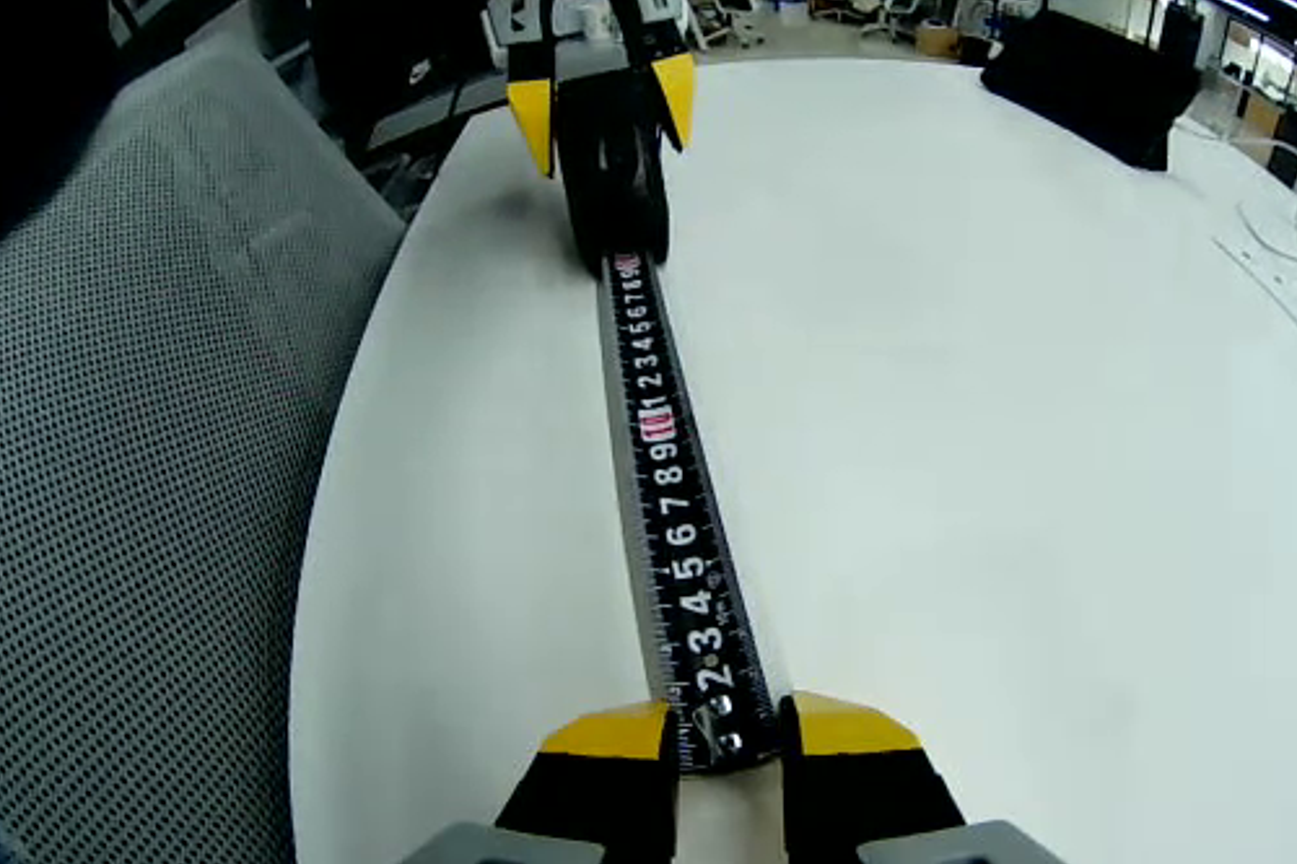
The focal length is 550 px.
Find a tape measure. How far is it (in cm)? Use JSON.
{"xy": [688, 608], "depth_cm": 13.5}
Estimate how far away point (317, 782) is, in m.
0.11
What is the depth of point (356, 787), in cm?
10.9
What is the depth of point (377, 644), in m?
0.14
